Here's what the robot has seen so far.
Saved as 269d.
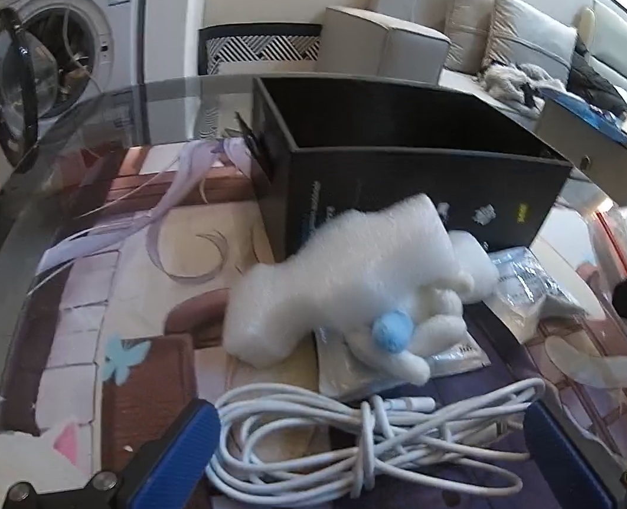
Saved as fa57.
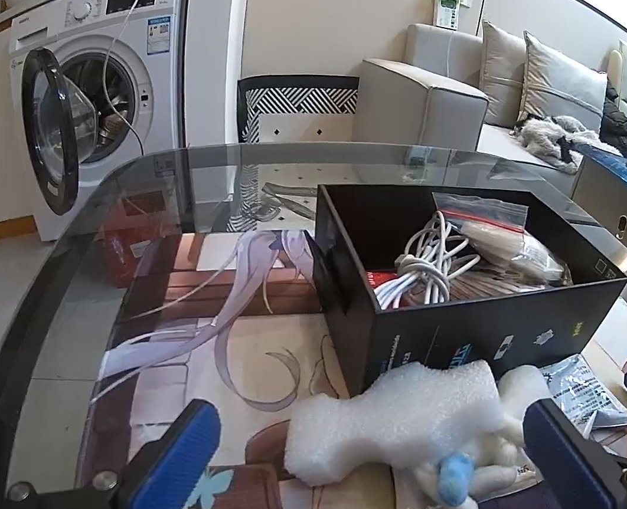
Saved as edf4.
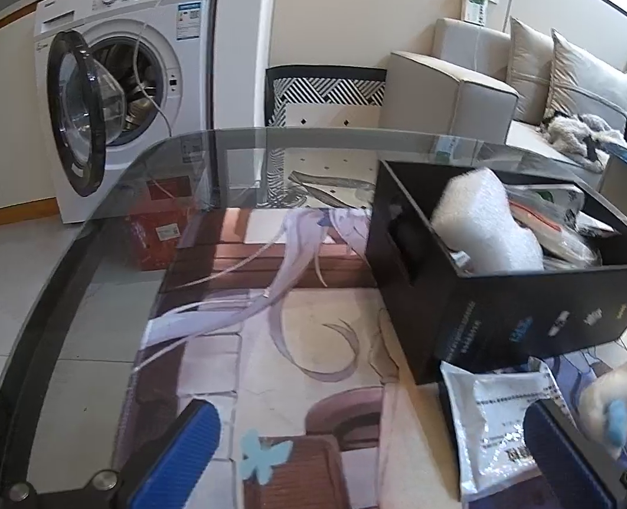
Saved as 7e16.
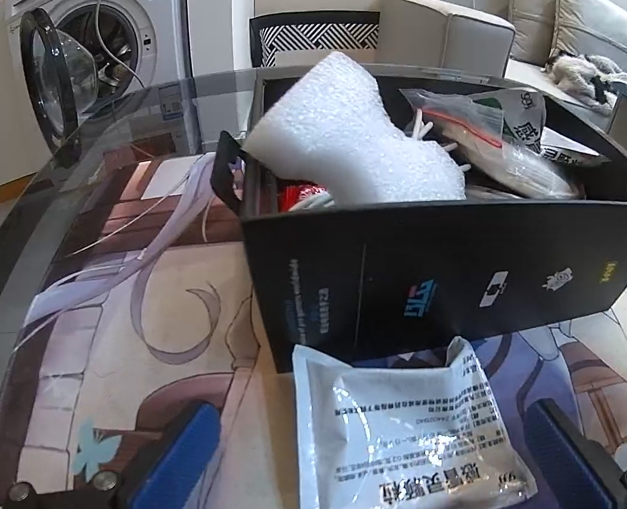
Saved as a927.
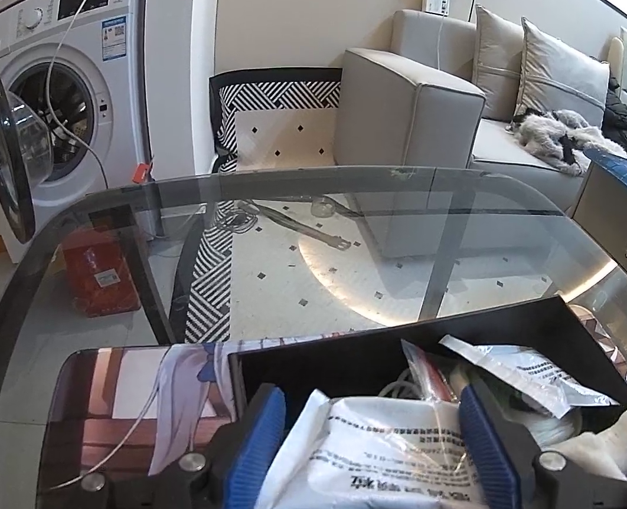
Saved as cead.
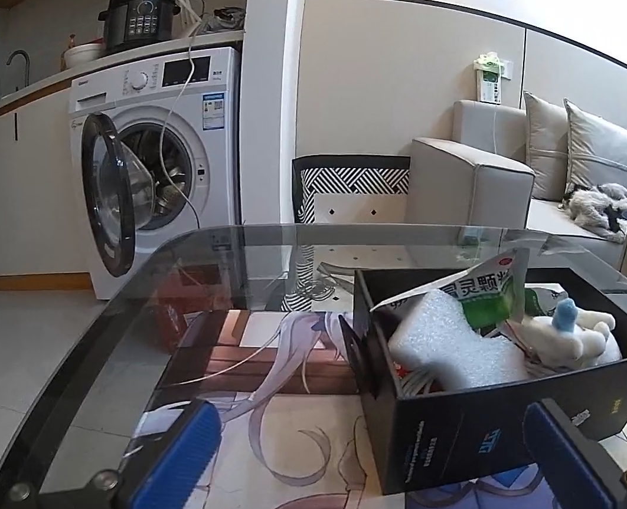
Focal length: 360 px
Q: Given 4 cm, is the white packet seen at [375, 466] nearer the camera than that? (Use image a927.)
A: No.
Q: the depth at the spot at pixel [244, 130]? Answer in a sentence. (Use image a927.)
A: The spot at pixel [244, 130] sits about 145.6 cm away.
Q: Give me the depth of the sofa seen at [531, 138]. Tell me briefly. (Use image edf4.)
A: Looks like 103.6 cm.
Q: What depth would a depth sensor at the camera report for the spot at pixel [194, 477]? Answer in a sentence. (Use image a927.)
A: That's 6.7 cm.
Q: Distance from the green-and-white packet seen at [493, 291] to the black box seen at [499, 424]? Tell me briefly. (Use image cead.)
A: ~6.9 cm
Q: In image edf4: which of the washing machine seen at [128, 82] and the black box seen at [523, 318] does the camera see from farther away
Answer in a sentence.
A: My answer is the washing machine.
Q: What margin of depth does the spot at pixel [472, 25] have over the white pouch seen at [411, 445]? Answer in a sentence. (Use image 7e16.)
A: Depth difference is 56.0 cm.
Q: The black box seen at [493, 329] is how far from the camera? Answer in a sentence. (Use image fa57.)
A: The camera is 15.7 cm from the black box seen at [493, 329].
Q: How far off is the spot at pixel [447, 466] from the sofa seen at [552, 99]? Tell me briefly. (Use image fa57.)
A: About 147.4 cm, straight-line.
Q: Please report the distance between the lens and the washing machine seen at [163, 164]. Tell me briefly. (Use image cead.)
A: About 106.9 cm.
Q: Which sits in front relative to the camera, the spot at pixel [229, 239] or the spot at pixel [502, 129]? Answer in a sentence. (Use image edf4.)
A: The spot at pixel [229, 239] sits closer.
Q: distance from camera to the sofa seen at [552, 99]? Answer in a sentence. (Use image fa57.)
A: The depth is 109.1 cm.
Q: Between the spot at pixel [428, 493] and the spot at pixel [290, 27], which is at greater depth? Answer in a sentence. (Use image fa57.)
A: It would be the spot at pixel [290, 27].
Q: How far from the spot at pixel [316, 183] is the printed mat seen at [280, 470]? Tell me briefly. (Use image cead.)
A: About 150.8 cm.
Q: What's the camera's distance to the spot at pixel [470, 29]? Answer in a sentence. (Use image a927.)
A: That's 115.5 cm.
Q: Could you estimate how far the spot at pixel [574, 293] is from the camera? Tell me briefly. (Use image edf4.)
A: Roughly 14.9 cm.
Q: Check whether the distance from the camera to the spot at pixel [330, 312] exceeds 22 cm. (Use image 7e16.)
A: No.
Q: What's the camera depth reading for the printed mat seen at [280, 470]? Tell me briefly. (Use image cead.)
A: Looks like 17.3 cm.
